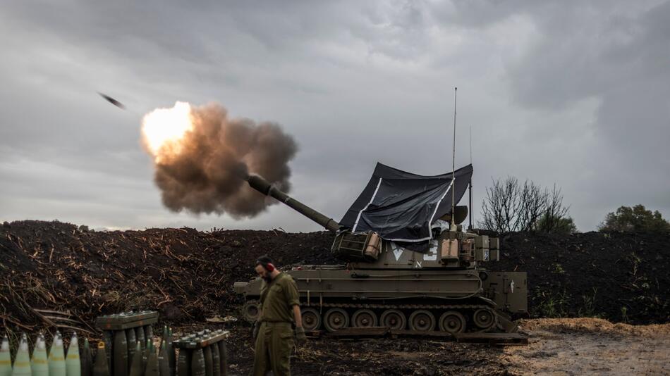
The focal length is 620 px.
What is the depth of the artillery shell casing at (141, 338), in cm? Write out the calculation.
Edge pixels: (139, 326), (142, 348)
True size: about 29.1 cm
Size in pixels = sqrt((142 - 139)^2 + (348 - 326)^2) = 22 px
Depth = focal length * true size / size in pixels = 620 * 29.1 / 22 = 820.1 cm
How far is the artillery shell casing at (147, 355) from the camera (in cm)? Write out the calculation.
Edge pixels: (148, 339), (148, 375)
True size: about 42.1 cm
Size in pixels = 375 - 339 = 36 px
Depth = focal length * true size / size in pixels = 620 * 42.1 / 36 = 725.1 cm
